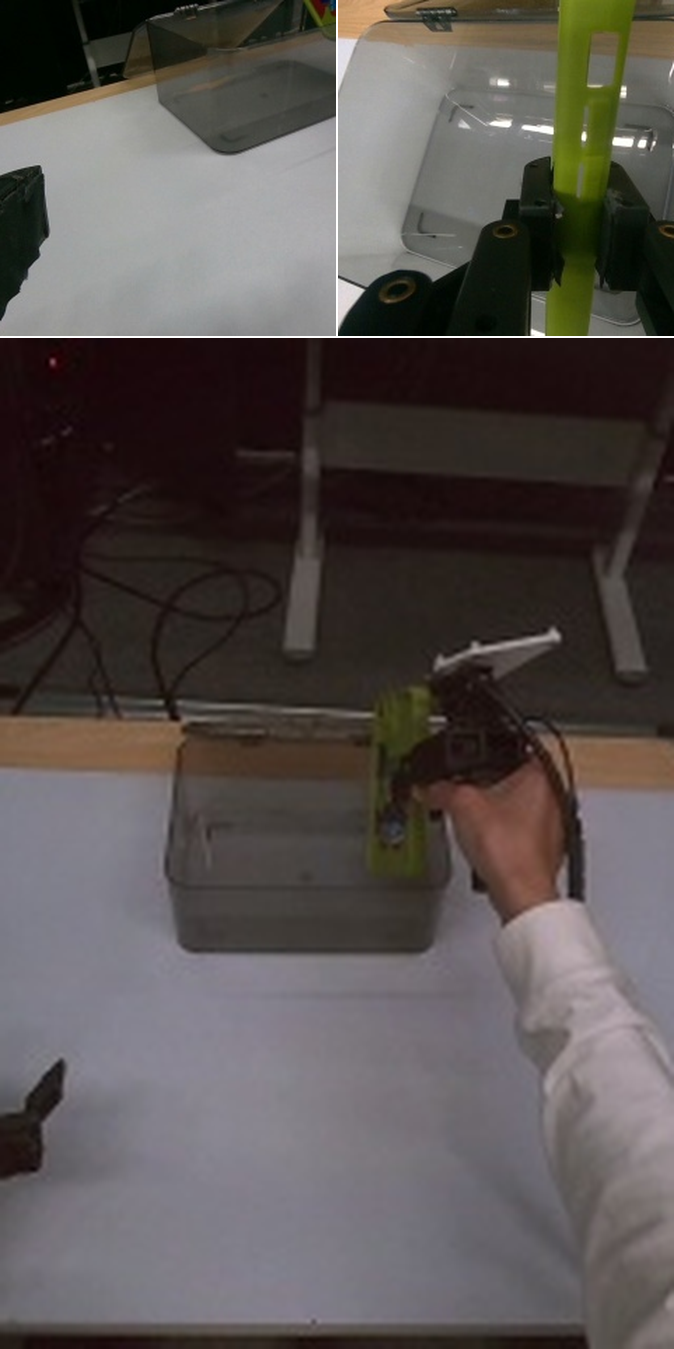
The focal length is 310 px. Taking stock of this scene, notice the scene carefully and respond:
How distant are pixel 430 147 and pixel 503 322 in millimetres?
275

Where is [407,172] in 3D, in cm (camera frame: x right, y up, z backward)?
(-9.2, -0.5, -29.9)

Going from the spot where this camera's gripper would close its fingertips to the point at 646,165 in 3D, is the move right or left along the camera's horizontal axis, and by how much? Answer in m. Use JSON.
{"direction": "right", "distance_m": 0.085}

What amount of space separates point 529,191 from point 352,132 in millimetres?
197

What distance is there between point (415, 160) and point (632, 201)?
0.26 meters

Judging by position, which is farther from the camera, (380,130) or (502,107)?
(502,107)

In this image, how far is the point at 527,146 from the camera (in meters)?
0.27

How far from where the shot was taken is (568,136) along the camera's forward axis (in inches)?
3.15

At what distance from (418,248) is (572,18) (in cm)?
26.2

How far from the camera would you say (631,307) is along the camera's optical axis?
0.20m

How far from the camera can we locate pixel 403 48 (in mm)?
252

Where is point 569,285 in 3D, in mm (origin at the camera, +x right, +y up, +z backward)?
(21, -37, -96)

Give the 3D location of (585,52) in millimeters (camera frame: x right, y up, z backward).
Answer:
(19, 28, -71)

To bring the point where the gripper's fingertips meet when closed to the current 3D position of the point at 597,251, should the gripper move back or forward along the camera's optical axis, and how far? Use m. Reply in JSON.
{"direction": "back", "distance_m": 0.021}

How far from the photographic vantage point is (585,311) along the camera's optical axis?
0.10 meters

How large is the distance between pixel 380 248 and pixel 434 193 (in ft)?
0.21

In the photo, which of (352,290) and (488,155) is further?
(352,290)

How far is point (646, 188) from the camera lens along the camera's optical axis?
0.22 m

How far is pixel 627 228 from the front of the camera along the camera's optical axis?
74 mm

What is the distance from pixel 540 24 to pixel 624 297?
0.629 ft

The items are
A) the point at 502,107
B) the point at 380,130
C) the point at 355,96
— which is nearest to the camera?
the point at 355,96

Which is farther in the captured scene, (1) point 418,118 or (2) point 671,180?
(1) point 418,118

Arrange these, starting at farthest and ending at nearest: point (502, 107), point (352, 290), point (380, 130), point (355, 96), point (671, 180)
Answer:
point (352, 290), point (502, 107), point (380, 130), point (355, 96), point (671, 180)

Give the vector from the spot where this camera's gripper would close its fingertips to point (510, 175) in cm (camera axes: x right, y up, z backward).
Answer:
(-1.7, 0.0, -15.6)

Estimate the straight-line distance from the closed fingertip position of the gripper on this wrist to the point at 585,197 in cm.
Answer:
2.6

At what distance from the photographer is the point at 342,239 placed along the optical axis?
0.791ft

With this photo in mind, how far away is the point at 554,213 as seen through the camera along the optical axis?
3.15 inches
